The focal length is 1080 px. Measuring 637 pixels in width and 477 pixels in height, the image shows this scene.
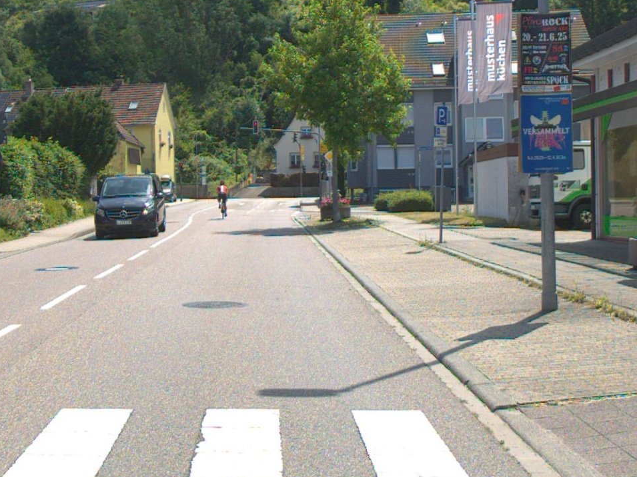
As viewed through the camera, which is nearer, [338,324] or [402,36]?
[338,324]

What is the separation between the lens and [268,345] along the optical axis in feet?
34.1

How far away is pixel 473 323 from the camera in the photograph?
11.8 meters

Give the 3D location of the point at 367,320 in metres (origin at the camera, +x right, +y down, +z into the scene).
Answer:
(0.56, 0.90, 12.43)

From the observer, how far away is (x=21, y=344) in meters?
10.2

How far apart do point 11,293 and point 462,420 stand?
9866mm

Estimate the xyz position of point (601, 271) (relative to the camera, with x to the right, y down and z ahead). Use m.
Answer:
(4.19, 0.46, 16.25)

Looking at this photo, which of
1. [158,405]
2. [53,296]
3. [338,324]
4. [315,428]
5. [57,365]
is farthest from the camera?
[53,296]

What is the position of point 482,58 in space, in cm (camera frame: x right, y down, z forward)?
(545, -571, 3581)

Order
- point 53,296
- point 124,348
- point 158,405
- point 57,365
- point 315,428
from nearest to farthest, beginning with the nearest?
point 315,428 < point 158,405 < point 57,365 < point 124,348 < point 53,296

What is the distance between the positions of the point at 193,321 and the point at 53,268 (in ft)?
29.5

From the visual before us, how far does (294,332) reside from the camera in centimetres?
1141

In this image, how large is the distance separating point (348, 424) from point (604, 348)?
11.6 ft

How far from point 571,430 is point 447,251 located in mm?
15241

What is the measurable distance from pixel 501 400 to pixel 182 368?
2.70m

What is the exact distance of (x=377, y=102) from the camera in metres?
36.8

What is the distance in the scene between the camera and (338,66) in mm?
35736

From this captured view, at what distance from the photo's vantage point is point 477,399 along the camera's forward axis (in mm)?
7965

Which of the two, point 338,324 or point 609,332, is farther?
point 338,324

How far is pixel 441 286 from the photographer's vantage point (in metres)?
15.6

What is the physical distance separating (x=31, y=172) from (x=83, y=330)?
28.2 metres

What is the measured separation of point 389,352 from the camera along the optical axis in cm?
1004

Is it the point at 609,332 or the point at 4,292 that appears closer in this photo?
the point at 609,332
